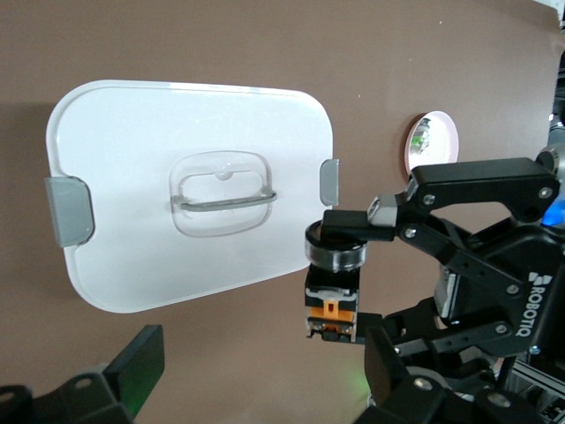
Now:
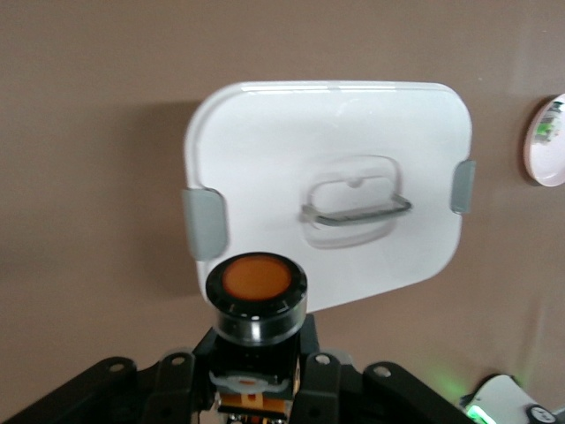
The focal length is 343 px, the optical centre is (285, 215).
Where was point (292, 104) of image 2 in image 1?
[154, 102]
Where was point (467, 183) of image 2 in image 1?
[333, 179]
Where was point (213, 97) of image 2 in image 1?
[73, 92]
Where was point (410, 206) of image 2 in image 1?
[275, 195]
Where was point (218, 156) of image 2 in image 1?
[79, 146]
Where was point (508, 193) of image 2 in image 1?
hidden
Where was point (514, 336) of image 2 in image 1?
hidden
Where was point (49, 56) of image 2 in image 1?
out of view
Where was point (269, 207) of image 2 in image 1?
[137, 196]
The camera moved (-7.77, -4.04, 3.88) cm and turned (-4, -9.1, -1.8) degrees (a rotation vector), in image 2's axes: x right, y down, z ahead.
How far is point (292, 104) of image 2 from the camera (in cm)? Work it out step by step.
Match in image 1: (154, 102)
Lens distortion: small
Corrected for the turn = (154, 102) rotated by (4, 9.1, 1.8) degrees = (215, 77)
Shift in x = 215 - 292 = -77 px
Pixels from centre = 215 - 285 = -70 px
Depth = (focal length * move right - pixels from centre * move ahead) / shift = (343 * (-7.77) - (-70) * 3.88) / (-77) = (-2665.11 - (-271.6)) / (-77) = -2393.51 / (-77) = 31.1 cm
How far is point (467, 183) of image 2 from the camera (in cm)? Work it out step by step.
Match in image 1: (333, 179)
Lens distortion: small
Corrected for the turn = (333, 179) rotated by (4, 9.1, 1.8) degrees = (393, 155)
Shift in x = 393 - 467 = -74 px
Pixels from centre = 393 - 285 = 108 px
Depth = (focal length * move right - pixels from centre * move ahead) / shift = (343 * (-7.77) - 108 * 3.88) / (-74) = (-2665.11 - 419.04) / (-74) = -3084.15 / (-74) = 41.7 cm
